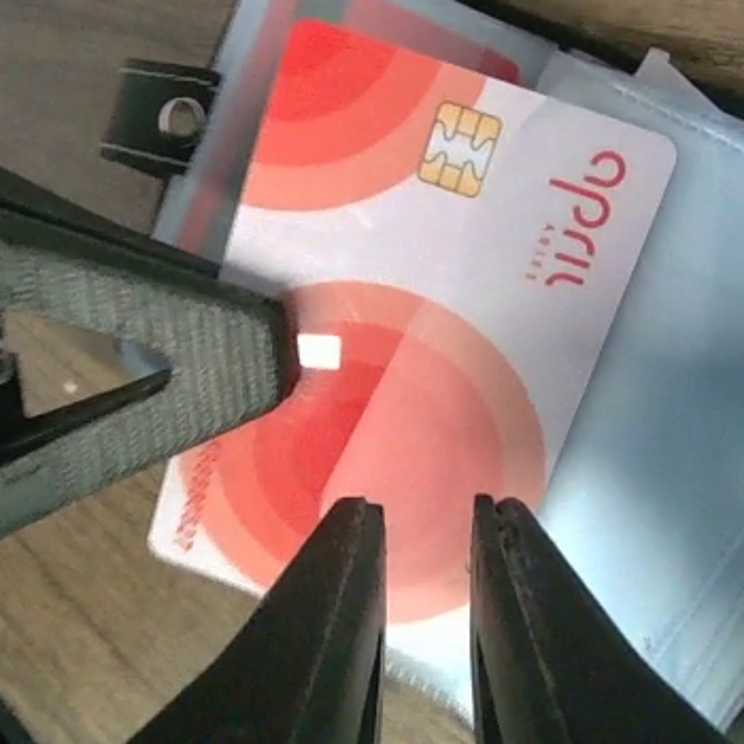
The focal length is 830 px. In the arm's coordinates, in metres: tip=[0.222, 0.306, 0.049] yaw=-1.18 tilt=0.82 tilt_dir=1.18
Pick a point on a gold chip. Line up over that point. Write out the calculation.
Gold chip: pixel (460, 149)
Where the gripper would land: (543, 511)
Offset right in the picture: about -0.004 m
Offset up in the picture: about 0.049 m
Picture right, in the arm's axes = (cos(yaw), sin(yaw)) = (cos(-1.18), sin(-1.18)) = (0.381, -0.925)
Picture up, in the arm's axes = (-sin(yaw), cos(yaw)) = (0.925, 0.381)
Move = offset right * picture right + offset up * picture up = -0.004 * (0.381, -0.925) + 0.049 * (0.925, 0.381) = (0.044, 0.022) m
Target = tip + move = (0.222, 0.306) + (0.044, 0.022) = (0.266, 0.328) m
Length of the move = sqrt(0.044^2 + 0.022^2) = 0.049 m
Lined up to begin with (within 0.02 m)? 0.049 >= 0.02, so no
